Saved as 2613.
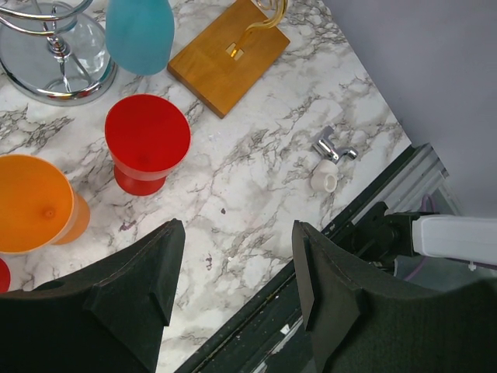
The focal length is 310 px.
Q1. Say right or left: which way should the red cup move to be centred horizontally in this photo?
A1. right

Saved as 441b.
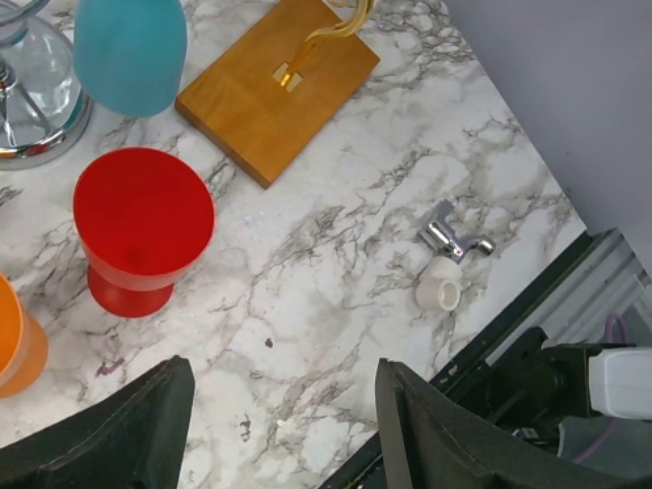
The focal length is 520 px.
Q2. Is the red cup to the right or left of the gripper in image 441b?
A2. left

